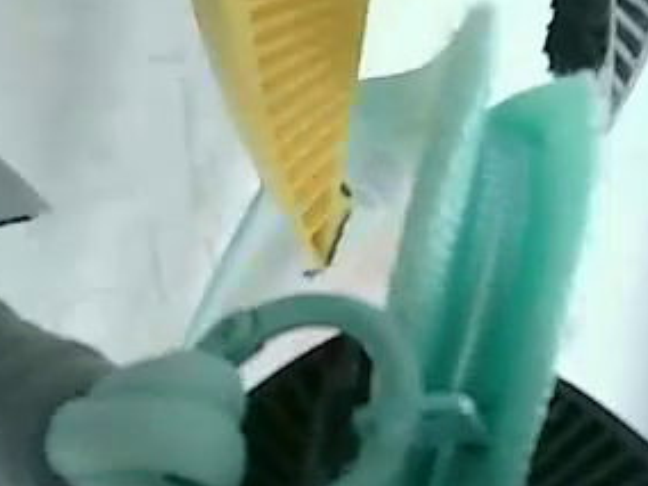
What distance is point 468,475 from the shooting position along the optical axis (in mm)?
112

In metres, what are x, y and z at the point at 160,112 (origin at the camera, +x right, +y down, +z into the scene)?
(-0.053, -0.043, 0.353)

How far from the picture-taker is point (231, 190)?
0.376 meters

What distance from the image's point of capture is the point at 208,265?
370mm

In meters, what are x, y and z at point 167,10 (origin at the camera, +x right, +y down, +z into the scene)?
(-0.051, -0.077, 0.354)

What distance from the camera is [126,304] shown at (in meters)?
0.347

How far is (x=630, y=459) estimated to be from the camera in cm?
10.5

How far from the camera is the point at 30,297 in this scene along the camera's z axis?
32.3 centimetres

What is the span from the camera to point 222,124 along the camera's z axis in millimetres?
372

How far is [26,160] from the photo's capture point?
320 millimetres

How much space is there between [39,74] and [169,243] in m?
0.070

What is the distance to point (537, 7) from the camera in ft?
1.656

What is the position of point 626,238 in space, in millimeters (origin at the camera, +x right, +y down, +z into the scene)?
(174, -3, 578)
